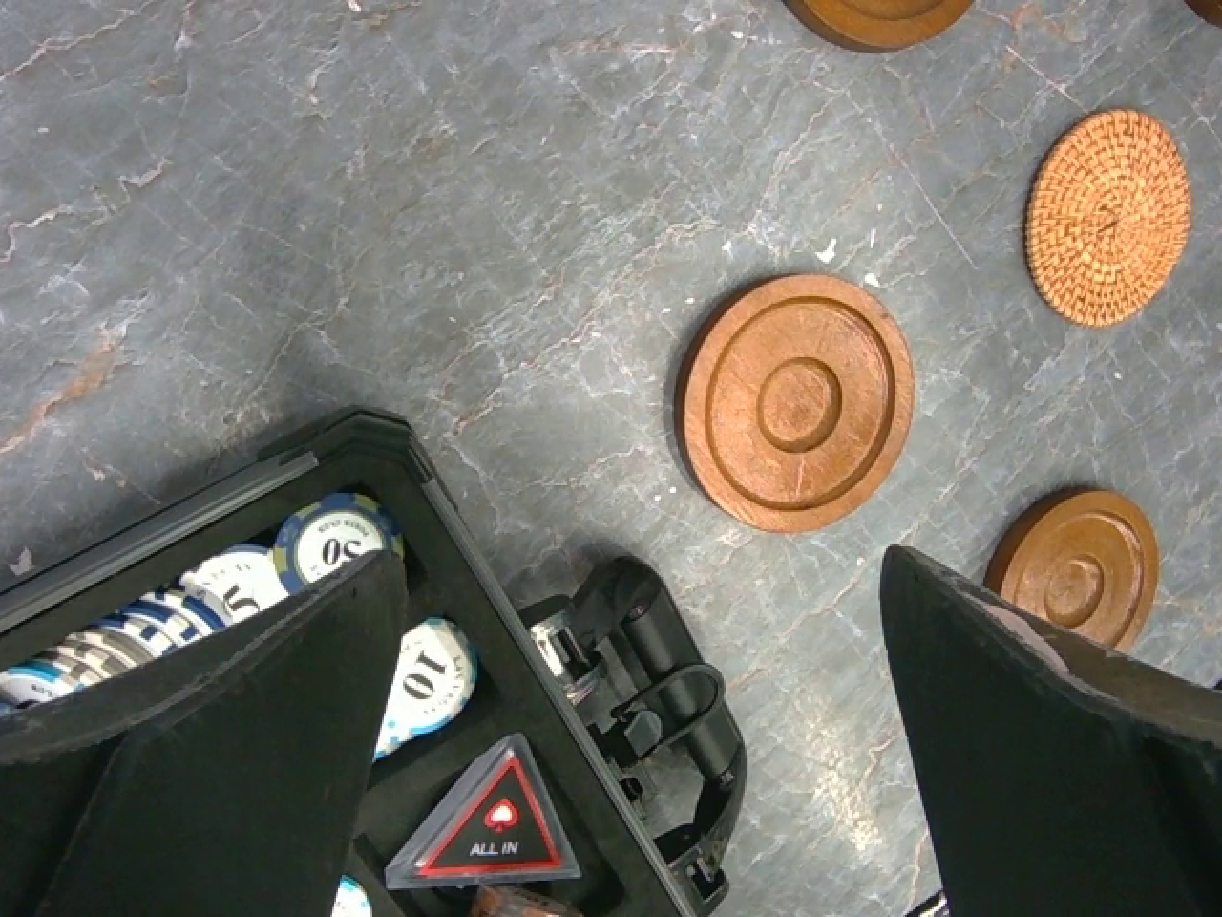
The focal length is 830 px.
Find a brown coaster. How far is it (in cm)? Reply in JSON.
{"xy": [795, 396], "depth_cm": 35.0}
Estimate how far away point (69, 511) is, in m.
0.27
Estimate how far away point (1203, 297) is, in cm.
42.7
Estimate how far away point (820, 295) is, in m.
0.34
